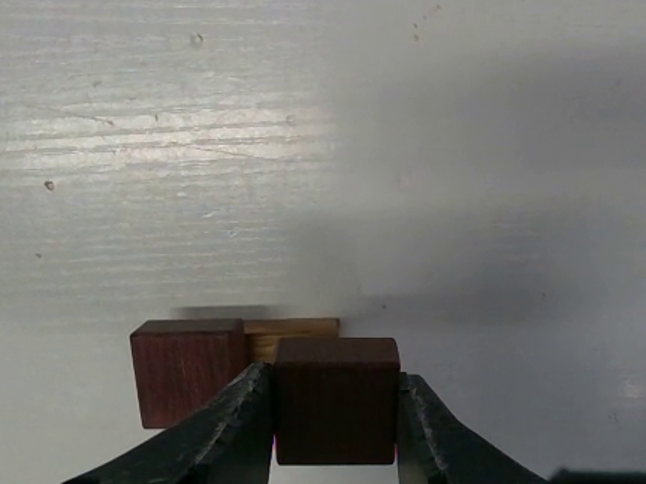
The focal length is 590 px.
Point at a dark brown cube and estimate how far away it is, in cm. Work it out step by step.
Position in the image: (337, 383)
Endpoints: (337, 338), (337, 463)
Size in pixels = 463 − 338 = 125 px
Physical size ≈ 3.1 cm
Depth = focal length × physical size ÷ size in pixels = 590 × 3.1 ÷ 125 = 14.6 cm
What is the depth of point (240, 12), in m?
0.166
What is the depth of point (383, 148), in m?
0.176
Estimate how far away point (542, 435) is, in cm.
20.3
